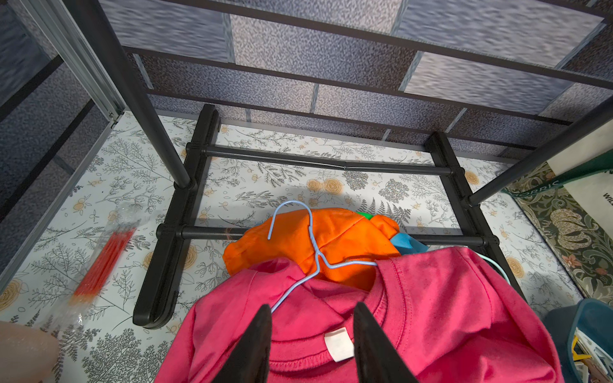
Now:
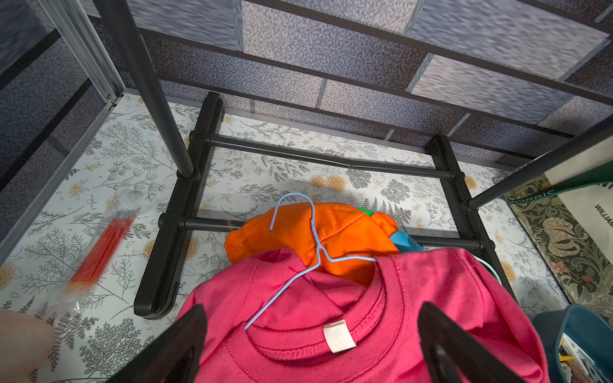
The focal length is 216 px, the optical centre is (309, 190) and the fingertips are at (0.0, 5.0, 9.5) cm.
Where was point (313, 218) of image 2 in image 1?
[311, 225]
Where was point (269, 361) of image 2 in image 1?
[272, 373]
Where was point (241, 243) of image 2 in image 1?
[239, 254]
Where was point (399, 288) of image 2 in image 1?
[400, 291]
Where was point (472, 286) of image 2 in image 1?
[477, 286]
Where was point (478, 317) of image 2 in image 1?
[485, 318]
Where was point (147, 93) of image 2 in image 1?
[139, 111]
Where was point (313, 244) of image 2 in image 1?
[311, 251]
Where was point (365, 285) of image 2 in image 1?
[366, 290]
